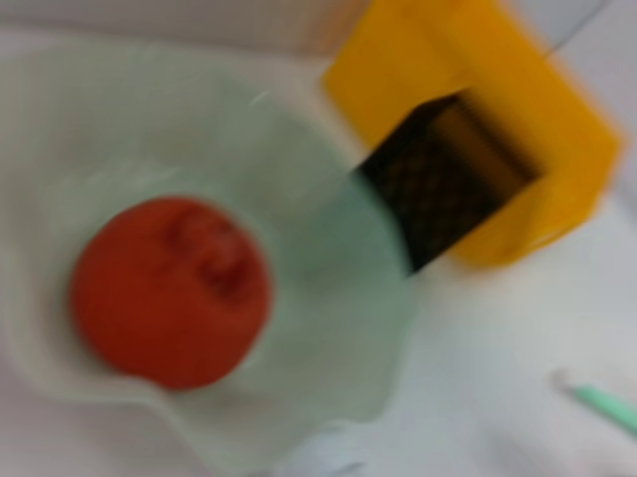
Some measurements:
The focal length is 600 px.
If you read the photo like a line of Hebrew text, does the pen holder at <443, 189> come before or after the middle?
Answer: before
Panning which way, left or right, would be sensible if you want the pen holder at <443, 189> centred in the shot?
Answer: right
